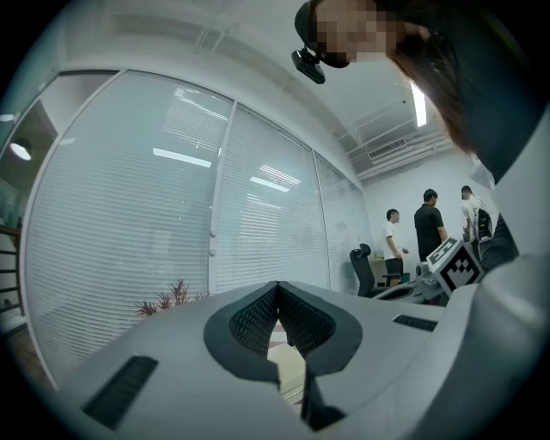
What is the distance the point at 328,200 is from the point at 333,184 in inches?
16.35

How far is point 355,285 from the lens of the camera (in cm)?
164.5

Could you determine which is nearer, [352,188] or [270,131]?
[270,131]

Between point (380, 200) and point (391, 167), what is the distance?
93.7cm

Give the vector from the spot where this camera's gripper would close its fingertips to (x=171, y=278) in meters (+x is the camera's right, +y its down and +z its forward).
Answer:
(-0.509, 0.223, 0.373)

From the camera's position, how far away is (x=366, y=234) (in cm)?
240.7

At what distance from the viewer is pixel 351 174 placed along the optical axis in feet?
8.485

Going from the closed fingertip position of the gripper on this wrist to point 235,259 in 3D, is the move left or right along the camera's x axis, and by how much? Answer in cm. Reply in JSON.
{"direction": "left", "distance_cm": 24.4}

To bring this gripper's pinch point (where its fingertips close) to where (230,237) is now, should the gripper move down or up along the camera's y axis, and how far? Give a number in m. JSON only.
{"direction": "down", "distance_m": 0.049}

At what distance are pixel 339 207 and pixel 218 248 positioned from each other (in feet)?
5.317

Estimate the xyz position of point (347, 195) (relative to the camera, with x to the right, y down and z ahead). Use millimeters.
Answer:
(1224, -424, 2080)

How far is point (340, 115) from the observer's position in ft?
7.218

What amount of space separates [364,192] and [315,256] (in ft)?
9.652

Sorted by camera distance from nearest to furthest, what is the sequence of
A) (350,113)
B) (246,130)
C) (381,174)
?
(246,130) → (350,113) → (381,174)

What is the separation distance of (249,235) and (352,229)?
5.777 feet

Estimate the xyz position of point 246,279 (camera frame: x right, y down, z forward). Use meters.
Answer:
(-0.182, 0.351, 0.708)

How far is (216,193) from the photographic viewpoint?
71.6 centimetres

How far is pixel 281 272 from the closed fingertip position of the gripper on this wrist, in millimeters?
823

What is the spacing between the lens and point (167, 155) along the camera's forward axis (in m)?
0.563

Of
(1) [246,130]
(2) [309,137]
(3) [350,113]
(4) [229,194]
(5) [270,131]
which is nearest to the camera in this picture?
(4) [229,194]

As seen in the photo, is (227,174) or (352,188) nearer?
(227,174)

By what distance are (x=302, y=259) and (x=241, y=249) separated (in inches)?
20.94

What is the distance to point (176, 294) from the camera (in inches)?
12.14

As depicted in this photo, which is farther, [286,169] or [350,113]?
[350,113]

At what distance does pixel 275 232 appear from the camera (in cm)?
92.0

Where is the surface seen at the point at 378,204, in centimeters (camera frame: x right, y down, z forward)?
(253.2, -39.3, 275.6)

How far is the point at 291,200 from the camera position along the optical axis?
1.110 meters
